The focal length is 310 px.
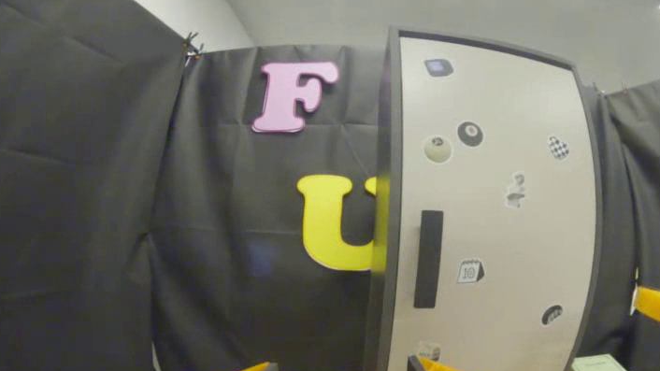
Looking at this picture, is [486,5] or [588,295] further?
[486,5]

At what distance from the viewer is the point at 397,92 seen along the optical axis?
469 mm

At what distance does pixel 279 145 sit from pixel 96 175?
616 mm

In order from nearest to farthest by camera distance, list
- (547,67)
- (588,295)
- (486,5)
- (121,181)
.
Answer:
(588,295)
(547,67)
(121,181)
(486,5)

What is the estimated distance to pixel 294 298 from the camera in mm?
861

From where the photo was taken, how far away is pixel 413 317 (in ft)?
1.319

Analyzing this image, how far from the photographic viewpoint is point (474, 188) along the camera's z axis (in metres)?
0.429

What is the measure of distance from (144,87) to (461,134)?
1031 millimetres

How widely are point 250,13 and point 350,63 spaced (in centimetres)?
185.1

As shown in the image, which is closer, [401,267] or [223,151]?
[401,267]

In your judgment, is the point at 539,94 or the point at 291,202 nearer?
the point at 539,94

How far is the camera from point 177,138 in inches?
38.51

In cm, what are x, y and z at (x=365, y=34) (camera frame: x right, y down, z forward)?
(29.6, -157.2, 238.6)

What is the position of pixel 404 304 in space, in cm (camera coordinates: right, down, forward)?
(11.2, 20.2, 40.7)

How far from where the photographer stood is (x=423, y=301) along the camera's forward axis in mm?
392

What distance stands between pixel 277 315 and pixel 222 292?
19.8 centimetres

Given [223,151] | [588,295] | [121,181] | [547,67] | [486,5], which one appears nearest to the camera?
[588,295]

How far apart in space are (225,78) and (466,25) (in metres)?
2.082

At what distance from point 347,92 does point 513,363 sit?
1065 mm

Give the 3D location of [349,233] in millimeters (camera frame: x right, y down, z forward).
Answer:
(58, 163, 890)

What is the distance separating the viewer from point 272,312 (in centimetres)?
85.7

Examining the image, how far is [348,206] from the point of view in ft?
3.019

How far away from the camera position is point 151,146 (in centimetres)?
91.0
